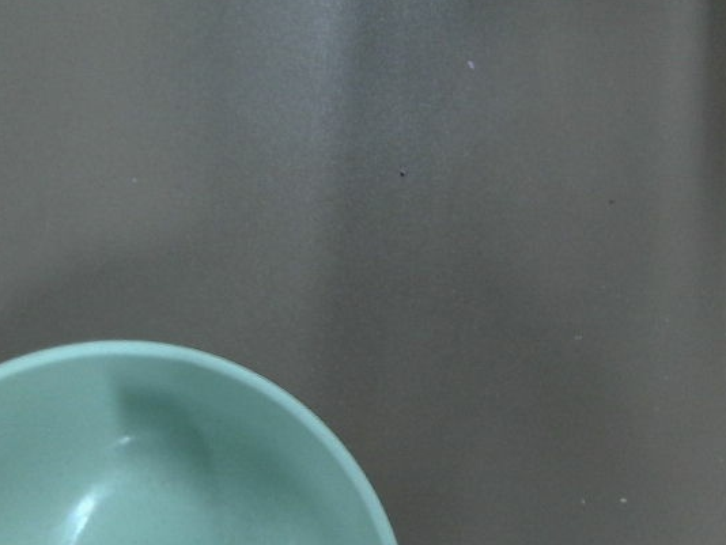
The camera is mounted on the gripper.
the spot at (150, 310) camera depth:
19.5 centimeters
depth of the spot at (46, 27):
20.3 centimeters
point-to-point distance the spot at (52, 190)–the spot at (150, 310):
4.9 centimeters
the spot at (46, 27) distance from the spot at (415, 21):
12.1 centimeters
distance between the spot at (513, 480) and the spot at (490, 78):
13.1 centimeters
the spot at (490, 78) z distance from camera:
21.2 centimeters
the spot at (415, 21) depth value:
21.3 centimeters
the spot at (52, 190) distance from lens:
19.7 centimeters
